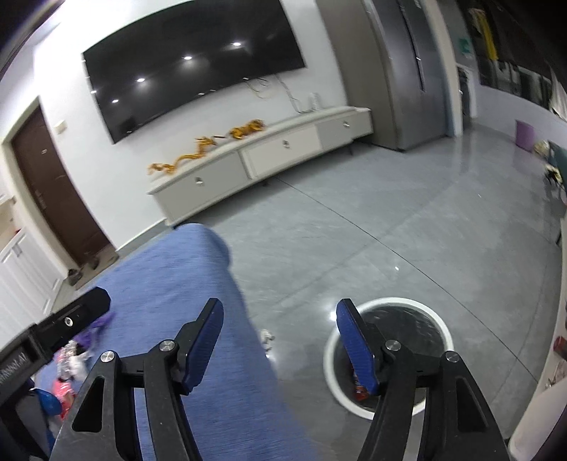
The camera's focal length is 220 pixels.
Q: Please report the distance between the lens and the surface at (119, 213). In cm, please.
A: 136.8
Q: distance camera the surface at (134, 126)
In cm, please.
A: 106.0
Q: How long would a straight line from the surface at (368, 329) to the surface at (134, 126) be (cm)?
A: 164.7
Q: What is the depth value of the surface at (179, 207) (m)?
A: 1.308
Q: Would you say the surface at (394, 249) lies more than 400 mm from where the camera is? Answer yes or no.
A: yes
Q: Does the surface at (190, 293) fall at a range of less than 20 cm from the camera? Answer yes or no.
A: no
